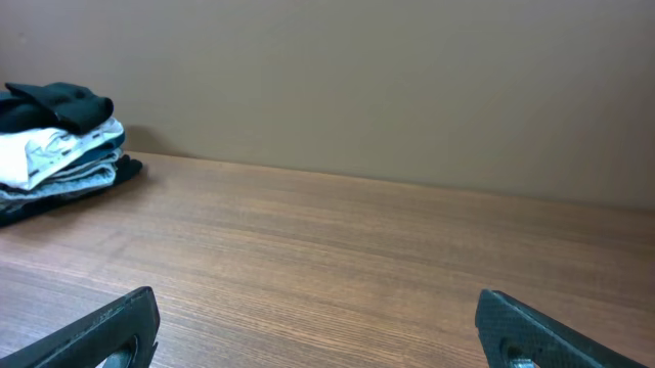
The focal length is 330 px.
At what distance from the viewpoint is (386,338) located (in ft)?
1.01

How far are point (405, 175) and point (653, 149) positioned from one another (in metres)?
0.37

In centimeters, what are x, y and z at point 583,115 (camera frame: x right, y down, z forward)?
(39.4, -10.3, 49.9)

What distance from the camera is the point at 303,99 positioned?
608mm

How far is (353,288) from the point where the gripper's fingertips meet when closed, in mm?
286

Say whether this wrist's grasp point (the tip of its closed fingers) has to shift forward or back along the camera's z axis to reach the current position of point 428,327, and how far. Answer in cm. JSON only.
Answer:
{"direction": "forward", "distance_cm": 22.4}

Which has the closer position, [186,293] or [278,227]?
[186,293]

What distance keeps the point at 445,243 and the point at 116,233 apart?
0.45 meters

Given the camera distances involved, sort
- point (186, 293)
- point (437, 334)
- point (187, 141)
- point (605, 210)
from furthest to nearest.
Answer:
point (187, 141)
point (605, 210)
point (186, 293)
point (437, 334)

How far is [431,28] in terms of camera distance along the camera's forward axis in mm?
502

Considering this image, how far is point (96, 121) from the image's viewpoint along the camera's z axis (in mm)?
541

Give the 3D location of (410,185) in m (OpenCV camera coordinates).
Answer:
(0.158, 0.005, 0.608)

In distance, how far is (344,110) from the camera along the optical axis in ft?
1.96

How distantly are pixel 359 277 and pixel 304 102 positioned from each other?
1.151ft

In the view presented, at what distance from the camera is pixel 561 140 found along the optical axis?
0.52 metres

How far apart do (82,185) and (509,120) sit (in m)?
0.69

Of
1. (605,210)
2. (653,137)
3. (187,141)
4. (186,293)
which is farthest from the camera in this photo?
(187,141)

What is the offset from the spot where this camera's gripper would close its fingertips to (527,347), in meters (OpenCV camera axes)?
(0.046, 0.002, -0.021)

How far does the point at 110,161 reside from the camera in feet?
1.85

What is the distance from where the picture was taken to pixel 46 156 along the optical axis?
481 mm

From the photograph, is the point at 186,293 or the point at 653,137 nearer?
the point at 186,293

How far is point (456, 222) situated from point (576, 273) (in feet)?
0.50

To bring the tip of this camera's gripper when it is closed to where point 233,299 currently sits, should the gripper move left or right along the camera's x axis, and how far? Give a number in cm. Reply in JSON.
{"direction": "left", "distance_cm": 9.6}

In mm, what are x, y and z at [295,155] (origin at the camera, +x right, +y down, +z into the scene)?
(-58, -54, 665)

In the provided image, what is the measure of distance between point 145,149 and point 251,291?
1.832 ft

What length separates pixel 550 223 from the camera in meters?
0.49

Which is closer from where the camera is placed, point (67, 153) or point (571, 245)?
point (571, 245)
